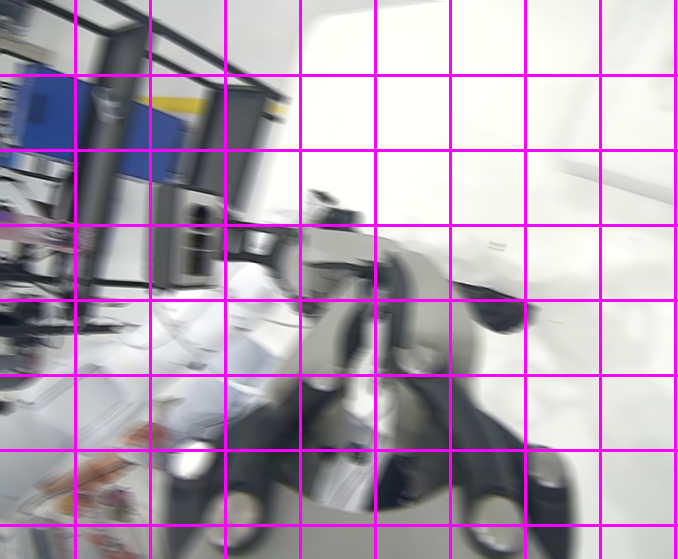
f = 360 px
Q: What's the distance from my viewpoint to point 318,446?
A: 3.3 in
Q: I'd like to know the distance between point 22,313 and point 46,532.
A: 164.5 in
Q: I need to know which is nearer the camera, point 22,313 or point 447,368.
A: Point 447,368
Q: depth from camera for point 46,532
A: 25.2 in
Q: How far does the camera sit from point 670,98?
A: 10.7 in
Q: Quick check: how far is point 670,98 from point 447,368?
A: 15.3 in
